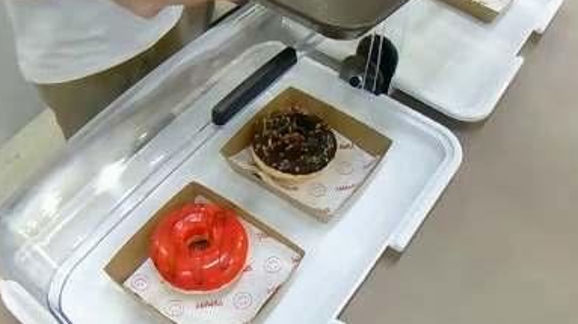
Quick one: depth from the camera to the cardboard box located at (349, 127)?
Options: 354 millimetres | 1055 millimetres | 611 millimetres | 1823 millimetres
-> 611 millimetres
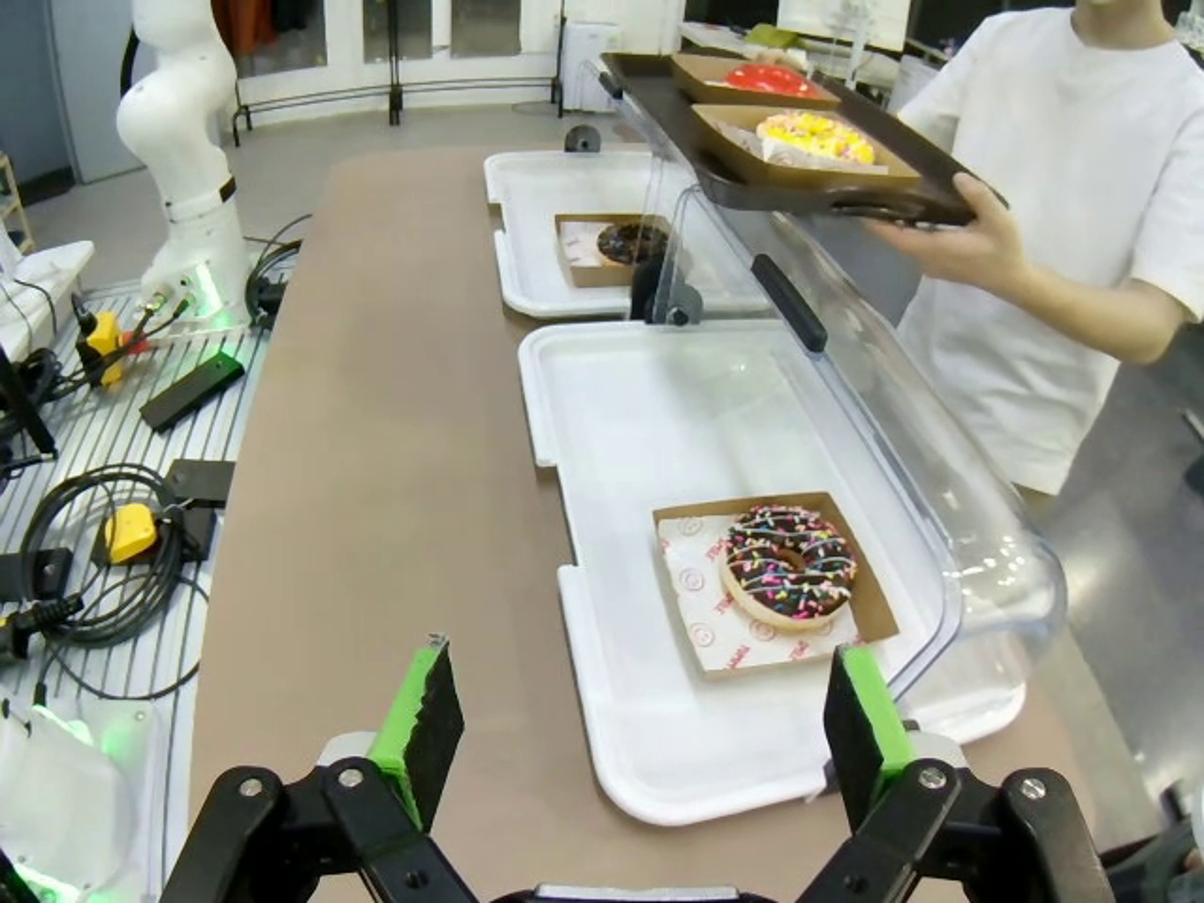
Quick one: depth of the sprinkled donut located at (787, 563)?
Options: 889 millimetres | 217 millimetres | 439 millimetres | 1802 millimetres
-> 439 millimetres
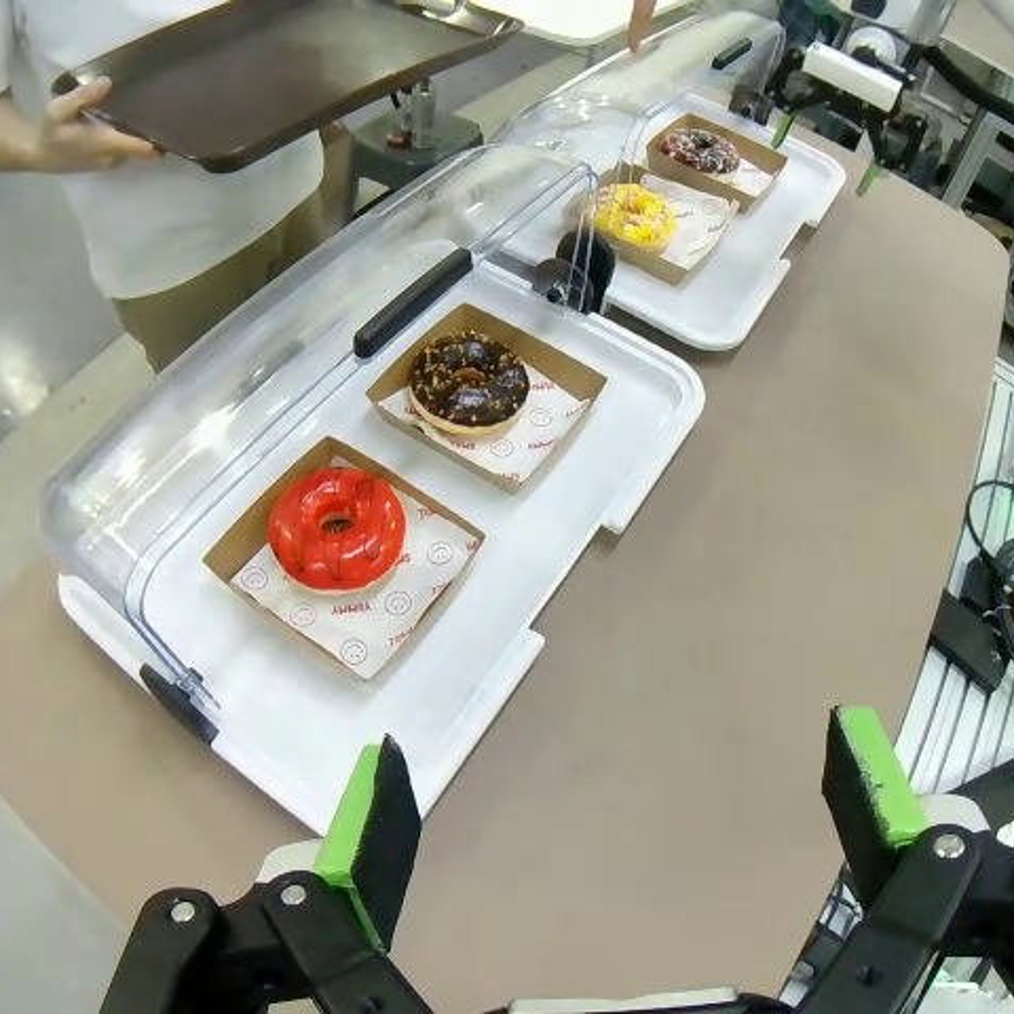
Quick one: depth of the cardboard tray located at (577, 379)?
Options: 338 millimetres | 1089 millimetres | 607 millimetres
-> 607 millimetres
